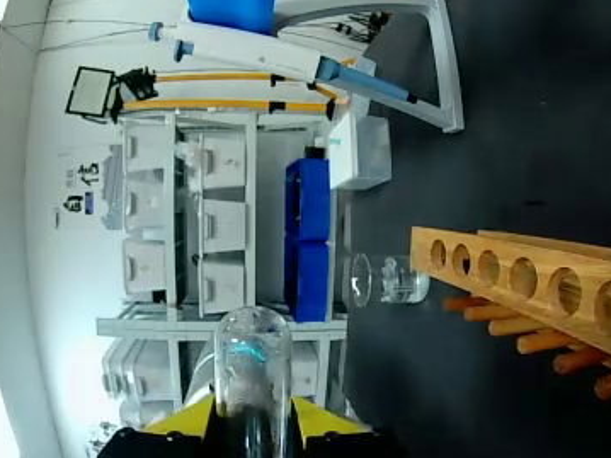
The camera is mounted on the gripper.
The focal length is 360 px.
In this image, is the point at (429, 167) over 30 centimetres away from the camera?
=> Yep.
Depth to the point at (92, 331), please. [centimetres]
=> 218.3 centimetres.
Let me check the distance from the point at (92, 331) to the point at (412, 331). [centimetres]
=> 247.5 centimetres.
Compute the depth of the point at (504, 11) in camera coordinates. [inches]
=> 9.5 inches.
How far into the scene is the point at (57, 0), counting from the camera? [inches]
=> 79.8 inches.
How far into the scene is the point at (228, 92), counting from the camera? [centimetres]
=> 223.3 centimetres.
